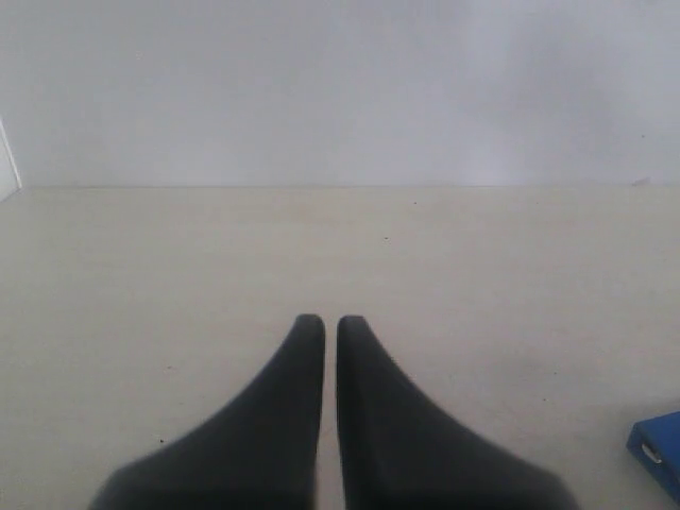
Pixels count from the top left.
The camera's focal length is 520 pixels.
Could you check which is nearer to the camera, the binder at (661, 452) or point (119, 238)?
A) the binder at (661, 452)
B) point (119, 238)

A

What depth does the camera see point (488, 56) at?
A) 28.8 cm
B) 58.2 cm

B

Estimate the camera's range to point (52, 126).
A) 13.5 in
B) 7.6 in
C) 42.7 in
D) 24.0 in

D

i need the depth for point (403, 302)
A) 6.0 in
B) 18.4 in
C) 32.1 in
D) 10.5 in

B

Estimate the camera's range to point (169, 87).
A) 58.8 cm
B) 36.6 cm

A

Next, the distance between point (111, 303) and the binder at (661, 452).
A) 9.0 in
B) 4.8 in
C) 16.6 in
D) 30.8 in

C

